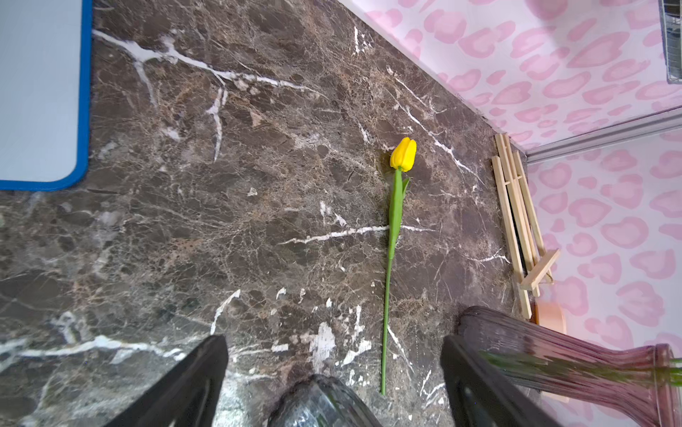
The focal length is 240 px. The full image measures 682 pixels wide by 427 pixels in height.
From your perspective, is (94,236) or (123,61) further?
(123,61)

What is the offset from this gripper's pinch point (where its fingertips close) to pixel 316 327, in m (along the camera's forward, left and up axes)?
(0.172, 0.019, -0.070)

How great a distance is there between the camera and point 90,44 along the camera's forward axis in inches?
7.31

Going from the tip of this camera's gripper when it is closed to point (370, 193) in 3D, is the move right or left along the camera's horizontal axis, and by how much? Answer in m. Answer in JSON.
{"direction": "right", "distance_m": 0.052}

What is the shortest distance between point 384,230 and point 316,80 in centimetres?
20.9

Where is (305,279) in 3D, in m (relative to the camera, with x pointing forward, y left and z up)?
(0.267, 0.031, -0.069)

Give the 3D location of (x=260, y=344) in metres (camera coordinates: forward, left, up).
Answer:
(0.233, 0.071, -0.121)

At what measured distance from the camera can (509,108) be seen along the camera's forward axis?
572 mm

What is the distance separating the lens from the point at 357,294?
0.304 metres

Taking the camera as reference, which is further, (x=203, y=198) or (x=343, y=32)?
(x=343, y=32)

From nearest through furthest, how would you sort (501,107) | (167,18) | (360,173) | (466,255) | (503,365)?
(167,18), (360,173), (503,365), (466,255), (501,107)

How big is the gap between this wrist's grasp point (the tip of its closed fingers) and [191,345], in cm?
17.1

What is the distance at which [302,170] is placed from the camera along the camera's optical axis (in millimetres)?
280

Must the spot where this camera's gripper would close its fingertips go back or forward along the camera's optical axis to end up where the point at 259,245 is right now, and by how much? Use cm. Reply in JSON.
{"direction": "forward", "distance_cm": 14.8}

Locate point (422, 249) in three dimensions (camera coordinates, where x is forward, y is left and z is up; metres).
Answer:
(0.385, -0.145, -0.056)

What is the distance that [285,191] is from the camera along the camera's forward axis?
0.871 feet

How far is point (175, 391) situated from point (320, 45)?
35.7cm

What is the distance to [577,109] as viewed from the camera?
21.88 inches

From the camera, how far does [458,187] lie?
18.27 inches

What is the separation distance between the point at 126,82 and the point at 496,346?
1.761 feet

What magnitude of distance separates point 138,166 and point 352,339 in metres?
0.274

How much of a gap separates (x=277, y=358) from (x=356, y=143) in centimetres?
26.0

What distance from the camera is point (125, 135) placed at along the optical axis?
0.194 meters

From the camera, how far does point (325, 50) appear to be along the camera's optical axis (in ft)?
1.049

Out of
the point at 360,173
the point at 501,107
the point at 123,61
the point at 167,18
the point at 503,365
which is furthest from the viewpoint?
the point at 501,107

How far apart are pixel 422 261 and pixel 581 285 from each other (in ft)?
1.858
